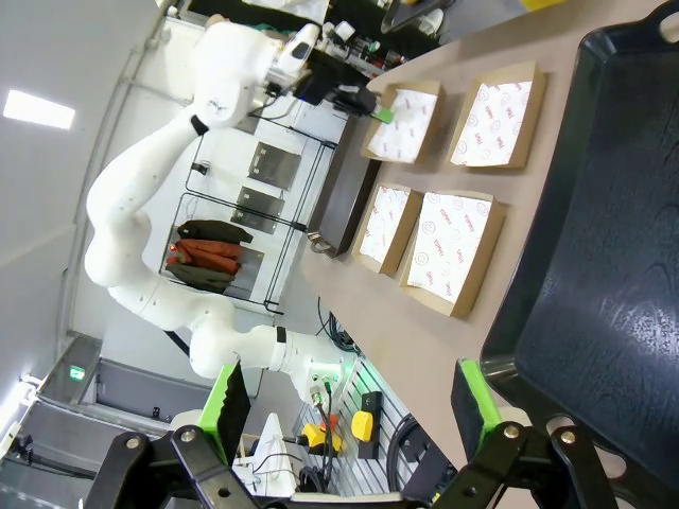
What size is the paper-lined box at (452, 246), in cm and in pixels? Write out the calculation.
Physical size ≈ 15.4 cm
Endpoints: (434, 309), (468, 192)
Size in the image = √((468 − 434)² + (309 − 192)²) = 122 px
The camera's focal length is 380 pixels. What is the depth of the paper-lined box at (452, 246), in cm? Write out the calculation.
Depth = focal length × physical size ÷ size in the image = 380 × 15.4 ÷ 122 = 48.0 cm
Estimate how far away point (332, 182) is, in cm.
103.3
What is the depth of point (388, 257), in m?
0.600
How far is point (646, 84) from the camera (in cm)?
25.0
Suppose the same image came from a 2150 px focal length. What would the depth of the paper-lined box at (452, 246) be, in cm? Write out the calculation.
Depth = focal length × physical size ÷ size in the image = 2150 × 15.4 ÷ 122 = 271.4 cm
